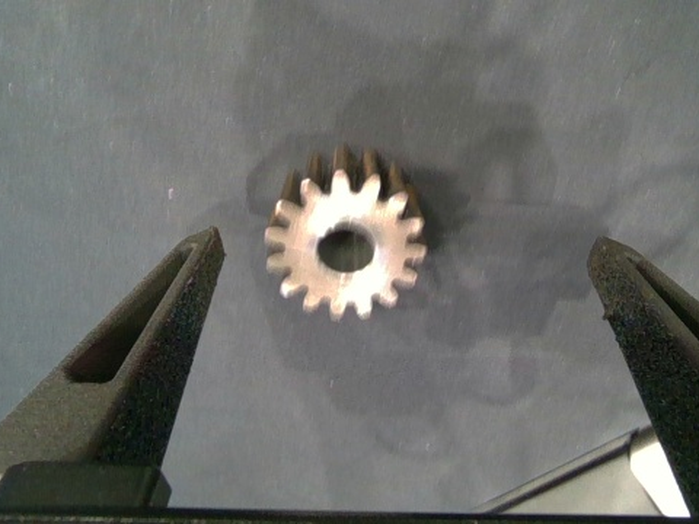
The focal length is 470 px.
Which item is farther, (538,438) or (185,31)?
(538,438)

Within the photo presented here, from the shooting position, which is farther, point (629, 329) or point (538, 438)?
point (538, 438)

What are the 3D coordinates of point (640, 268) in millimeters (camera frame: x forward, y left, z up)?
(105, -67, -2)

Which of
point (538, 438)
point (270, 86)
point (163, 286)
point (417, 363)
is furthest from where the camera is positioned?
point (538, 438)

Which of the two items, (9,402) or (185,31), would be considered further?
(9,402)

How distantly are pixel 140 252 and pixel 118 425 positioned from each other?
90 mm

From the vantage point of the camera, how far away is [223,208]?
14.6 centimetres

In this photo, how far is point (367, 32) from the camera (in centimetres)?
12.2

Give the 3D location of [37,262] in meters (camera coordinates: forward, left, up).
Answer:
(0.154, 0.100, 0.000)

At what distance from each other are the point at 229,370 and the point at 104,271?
5.6 centimetres

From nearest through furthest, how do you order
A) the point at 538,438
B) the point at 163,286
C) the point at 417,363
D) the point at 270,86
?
the point at 163,286, the point at 270,86, the point at 417,363, the point at 538,438

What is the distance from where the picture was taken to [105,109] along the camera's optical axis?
5.16 inches

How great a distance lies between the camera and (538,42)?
123mm

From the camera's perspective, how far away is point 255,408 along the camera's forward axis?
187 millimetres

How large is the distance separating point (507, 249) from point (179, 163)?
105mm

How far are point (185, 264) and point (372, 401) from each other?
103mm

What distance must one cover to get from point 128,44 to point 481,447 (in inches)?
7.60

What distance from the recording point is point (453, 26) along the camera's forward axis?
0.121 m

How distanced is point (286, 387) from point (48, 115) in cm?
11.7

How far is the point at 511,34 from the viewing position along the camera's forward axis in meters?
0.122

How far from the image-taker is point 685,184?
0.467 feet

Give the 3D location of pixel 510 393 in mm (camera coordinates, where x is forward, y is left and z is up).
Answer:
(185, -64, -52)

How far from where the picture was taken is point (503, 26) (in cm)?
12.1
